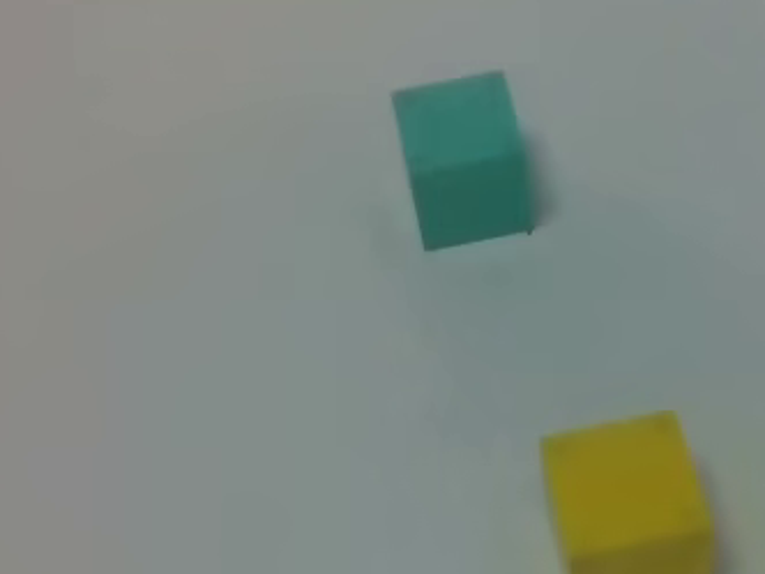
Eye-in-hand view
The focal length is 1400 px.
- need width of the teal cube at pixel <461, 160>
[cm] A rough figure will do. Reply in plain English.
- The real-world width of the teal cube at pixel <461, 160> is close to 4 cm.
- The teal cube at pixel <461, 160> to the yellow cube at pixel <632, 517>, how far (cm)? A rough figure will do. Reply in plain English.
- A straight line from the teal cube at pixel <461, 160> to the yellow cube at pixel <632, 517> would be 15 cm long.
- How far off is the teal cube at pixel <461, 160> from whoever took this picture (cm)? A rough figure will do. Reply in plain English.
- The camera's distance to the teal cube at pixel <461, 160> comes out to 46 cm.
